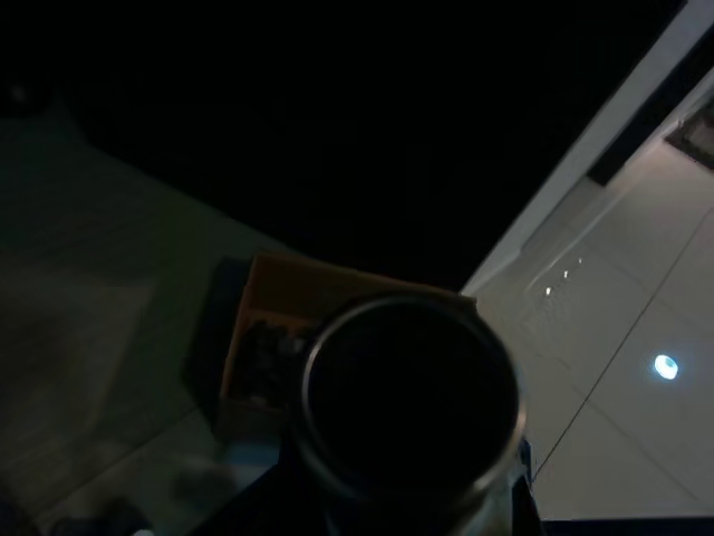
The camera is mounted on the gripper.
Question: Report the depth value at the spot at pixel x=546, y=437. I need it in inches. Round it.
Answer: 35

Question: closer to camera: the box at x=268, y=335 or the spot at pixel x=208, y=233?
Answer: box at x=268, y=335

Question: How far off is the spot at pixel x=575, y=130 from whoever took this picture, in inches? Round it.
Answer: 22

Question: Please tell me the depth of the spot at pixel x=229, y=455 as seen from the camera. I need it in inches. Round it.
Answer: 29

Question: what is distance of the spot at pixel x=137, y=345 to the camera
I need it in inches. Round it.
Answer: 31

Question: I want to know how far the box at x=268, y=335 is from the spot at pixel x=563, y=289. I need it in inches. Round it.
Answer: 30

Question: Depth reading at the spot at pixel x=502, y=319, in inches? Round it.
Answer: 41

